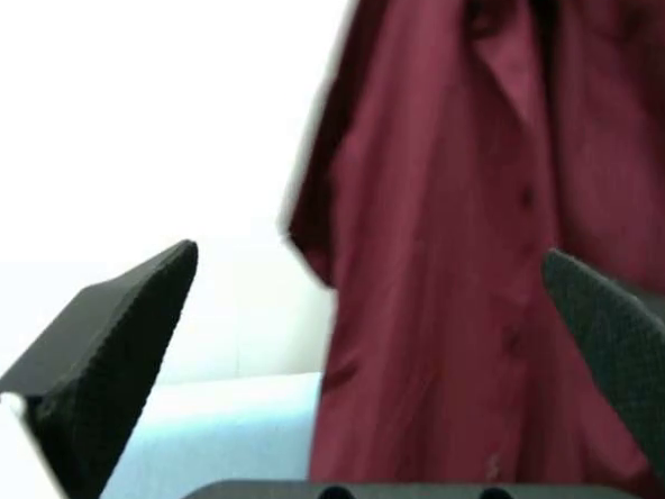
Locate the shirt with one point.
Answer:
(488, 199)

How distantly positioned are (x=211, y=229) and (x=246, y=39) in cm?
25.5

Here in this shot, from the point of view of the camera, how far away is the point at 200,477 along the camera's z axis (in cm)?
54.1

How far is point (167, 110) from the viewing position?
0.609 m

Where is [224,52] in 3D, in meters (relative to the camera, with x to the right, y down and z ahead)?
(-0.185, -0.252, 0.616)

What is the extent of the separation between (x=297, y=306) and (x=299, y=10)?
407 millimetres

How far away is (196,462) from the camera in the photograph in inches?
21.19

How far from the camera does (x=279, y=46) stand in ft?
2.104

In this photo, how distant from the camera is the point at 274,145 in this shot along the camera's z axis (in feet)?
2.164

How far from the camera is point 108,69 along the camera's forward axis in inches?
22.75

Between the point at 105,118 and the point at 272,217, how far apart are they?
0.295m

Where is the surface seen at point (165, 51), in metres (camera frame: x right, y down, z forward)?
(-0.274, -0.244, 0.593)

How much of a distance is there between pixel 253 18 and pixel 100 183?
0.327 meters

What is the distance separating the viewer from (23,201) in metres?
0.565

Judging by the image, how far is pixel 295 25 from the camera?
0.646 metres
